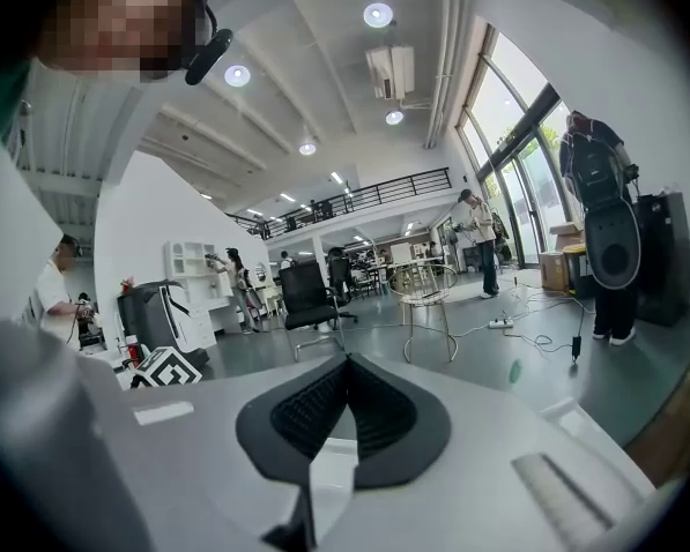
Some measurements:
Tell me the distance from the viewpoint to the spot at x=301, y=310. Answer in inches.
about 72.5 in
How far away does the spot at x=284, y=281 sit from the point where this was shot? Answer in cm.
about 187.4 cm
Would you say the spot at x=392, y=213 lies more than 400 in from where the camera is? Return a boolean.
false
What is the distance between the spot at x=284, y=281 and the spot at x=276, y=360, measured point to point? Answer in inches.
about 33.7 in
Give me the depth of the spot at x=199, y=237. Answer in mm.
about 2721 mm
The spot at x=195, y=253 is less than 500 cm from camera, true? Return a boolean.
true
